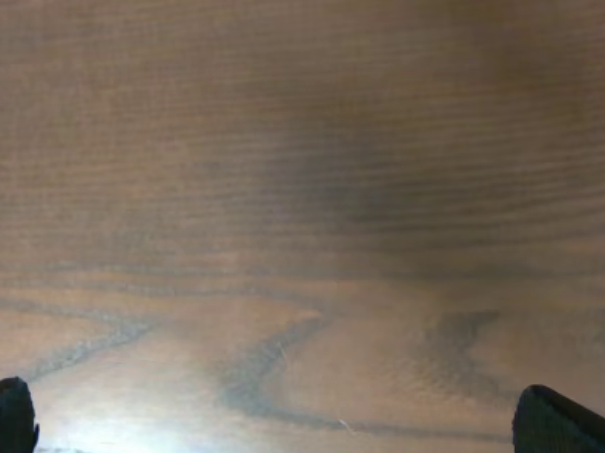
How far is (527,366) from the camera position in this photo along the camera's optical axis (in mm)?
231

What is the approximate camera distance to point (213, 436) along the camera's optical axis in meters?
0.223

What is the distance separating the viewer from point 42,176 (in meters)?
0.246

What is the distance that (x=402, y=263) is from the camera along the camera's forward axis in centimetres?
23.9

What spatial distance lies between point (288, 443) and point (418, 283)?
0.095 meters

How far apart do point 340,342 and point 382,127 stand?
107mm

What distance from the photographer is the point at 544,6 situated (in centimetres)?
26.3

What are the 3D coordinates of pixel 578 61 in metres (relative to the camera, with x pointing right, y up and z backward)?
(0.136, 0.082, -0.258)

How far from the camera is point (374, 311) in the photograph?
235 millimetres

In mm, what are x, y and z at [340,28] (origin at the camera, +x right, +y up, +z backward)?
(19, 102, -261)

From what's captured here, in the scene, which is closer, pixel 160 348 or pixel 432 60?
pixel 160 348

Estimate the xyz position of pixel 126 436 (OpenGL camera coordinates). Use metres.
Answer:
(-0.082, -0.098, -0.223)

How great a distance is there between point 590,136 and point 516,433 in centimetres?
20.0

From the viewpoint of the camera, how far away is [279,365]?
230 mm

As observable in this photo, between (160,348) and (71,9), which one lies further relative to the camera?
(71,9)

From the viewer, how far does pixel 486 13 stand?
0.860ft

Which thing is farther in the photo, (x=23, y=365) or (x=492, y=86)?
(x=492, y=86)

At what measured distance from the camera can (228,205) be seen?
0.799 feet

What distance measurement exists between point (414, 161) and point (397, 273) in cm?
5.6

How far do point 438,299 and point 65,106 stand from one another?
0.212 meters

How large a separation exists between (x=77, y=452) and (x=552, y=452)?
212 mm
